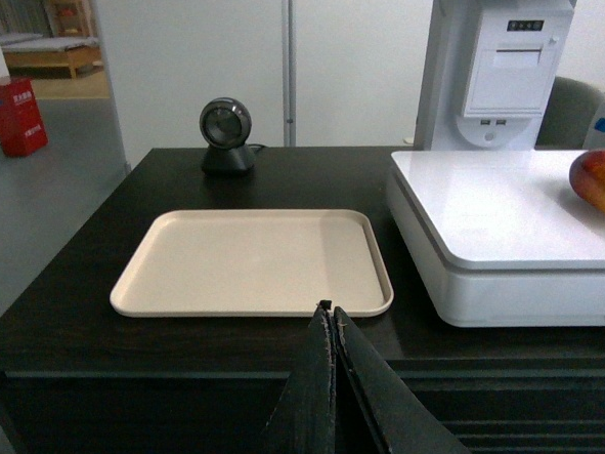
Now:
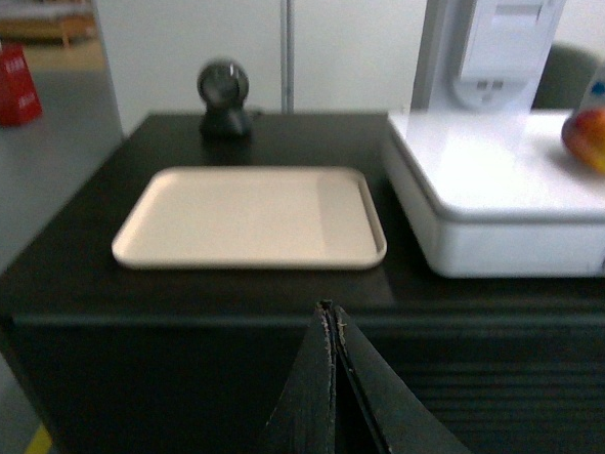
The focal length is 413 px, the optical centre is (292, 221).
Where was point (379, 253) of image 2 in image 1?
[385, 300]
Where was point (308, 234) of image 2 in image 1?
[312, 279]
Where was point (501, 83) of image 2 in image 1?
[504, 121]
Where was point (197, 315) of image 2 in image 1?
[197, 369]
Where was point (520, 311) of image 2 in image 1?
[535, 364]
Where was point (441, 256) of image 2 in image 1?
[451, 305]
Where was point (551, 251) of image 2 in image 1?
[565, 301]
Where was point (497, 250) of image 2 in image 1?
[508, 300]
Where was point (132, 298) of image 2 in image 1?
[130, 351]
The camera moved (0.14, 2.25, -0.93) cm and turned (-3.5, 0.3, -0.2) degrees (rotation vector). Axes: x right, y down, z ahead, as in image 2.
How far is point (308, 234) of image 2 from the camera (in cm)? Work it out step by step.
Match in image 1: (312, 279)
Lens distortion: small
With the camera's turn undone = (312, 279) rotated by (3.5, -0.3, 0.2) degrees = (310, 254)
Parallax in y = 254 - 234 = 20 px
Pixels from centre = 254 - 221 = 33 px
Depth = (focal length × move down - pixels from centre × move ahead) / parallax = (413 × 2.25 - 33 × (-0.93)) / 20 = (929.25 - (-30.69)) / 20 = 959.94 / 20 = 48.0 cm
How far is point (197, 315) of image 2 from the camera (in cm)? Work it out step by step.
Match in image 1: (197, 369)
Lens distortion: small
With the camera's turn undone = (197, 369) rotated by (3.5, -0.3, 0.2) degrees = (196, 341)
Parallax in y = 341 - 315 = 26 px
Pixels from centre = 341 - 221 = 120 px
Depth = (focal length × move down - pixels from centre × move ahead) / parallax = (413 × 2.25 - 120 × (-0.93)) / 26 = (929.25 - (-111.6)) / 26 = 1040.85 / 26 = 40.0 cm
